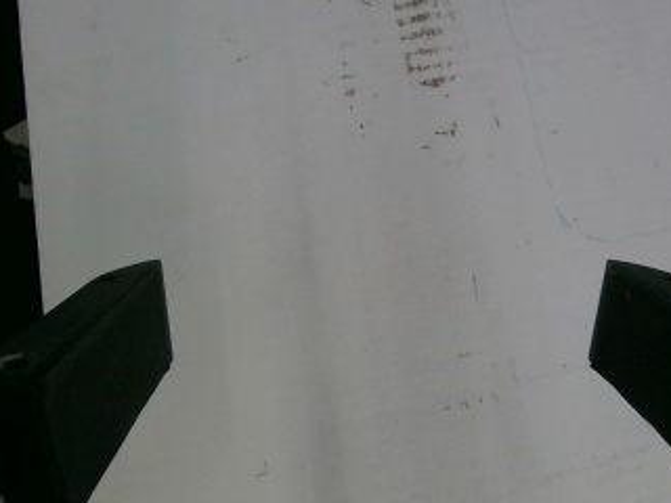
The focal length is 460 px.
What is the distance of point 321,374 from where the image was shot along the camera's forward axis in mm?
251

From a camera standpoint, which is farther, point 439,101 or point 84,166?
point 439,101

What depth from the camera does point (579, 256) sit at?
0.281 meters

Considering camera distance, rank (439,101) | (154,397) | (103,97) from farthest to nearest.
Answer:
(439,101) → (103,97) → (154,397)

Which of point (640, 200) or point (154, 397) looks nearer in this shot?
point (154, 397)

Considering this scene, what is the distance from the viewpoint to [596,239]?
284mm

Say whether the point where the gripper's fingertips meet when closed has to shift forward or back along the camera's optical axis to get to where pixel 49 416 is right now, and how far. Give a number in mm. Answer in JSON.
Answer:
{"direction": "back", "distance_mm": 54}

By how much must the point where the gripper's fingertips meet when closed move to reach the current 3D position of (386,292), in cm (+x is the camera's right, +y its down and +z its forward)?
(2.0, 1.7, 15.0)

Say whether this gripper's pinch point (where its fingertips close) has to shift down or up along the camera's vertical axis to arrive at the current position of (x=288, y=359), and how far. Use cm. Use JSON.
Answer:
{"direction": "down", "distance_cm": 5.3}

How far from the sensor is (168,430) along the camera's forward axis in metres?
0.238

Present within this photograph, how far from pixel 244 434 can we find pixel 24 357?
0.652ft

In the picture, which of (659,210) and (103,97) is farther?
(659,210)

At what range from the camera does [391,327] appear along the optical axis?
0.260 metres

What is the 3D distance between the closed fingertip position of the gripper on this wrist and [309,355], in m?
0.151

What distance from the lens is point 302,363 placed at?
25.1cm

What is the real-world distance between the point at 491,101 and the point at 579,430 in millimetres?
207

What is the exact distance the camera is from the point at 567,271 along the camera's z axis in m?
0.278

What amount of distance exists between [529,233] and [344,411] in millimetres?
154

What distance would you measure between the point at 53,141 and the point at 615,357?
11.04 inches

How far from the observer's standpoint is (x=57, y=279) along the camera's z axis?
0.242m

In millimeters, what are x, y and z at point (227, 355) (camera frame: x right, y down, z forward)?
(-58, 56, 247)

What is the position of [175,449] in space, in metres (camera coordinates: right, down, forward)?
(-0.083, 0.103, 0.237)

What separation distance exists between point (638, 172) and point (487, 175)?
0.105 m

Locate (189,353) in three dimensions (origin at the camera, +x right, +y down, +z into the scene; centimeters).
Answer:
(-7.8, 5.5, 24.5)

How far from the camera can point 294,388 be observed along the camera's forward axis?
249 millimetres

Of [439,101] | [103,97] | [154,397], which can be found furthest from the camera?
[439,101]

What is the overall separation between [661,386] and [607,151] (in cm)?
26.2
